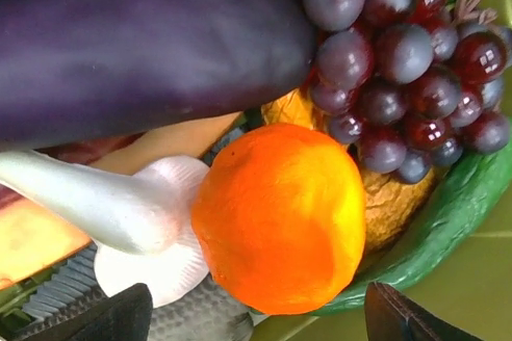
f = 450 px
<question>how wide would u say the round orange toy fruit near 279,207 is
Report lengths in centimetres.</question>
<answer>approximately 6.1 centimetres</answer>
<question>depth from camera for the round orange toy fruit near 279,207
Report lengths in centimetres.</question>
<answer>approximately 14.4 centimetres</answer>
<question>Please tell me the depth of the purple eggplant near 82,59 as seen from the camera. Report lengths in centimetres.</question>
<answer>approximately 13.1 centimetres</answer>
